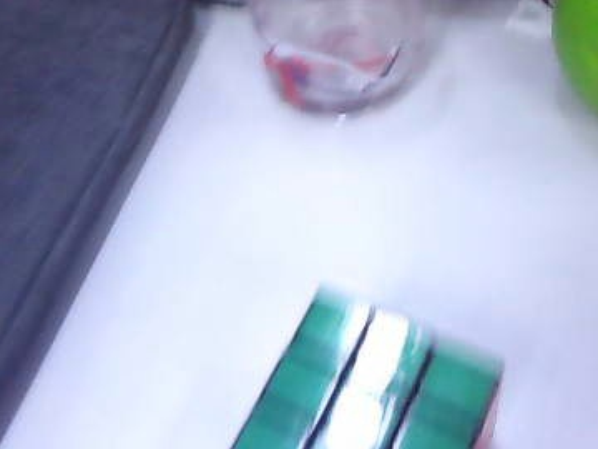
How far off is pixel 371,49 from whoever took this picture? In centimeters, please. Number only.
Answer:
30.8
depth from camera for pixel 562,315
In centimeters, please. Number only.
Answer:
27.7
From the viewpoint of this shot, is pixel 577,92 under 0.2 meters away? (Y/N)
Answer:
N.
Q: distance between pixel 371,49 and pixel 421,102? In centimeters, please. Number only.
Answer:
4.4
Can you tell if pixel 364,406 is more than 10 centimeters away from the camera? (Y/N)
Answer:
Y.
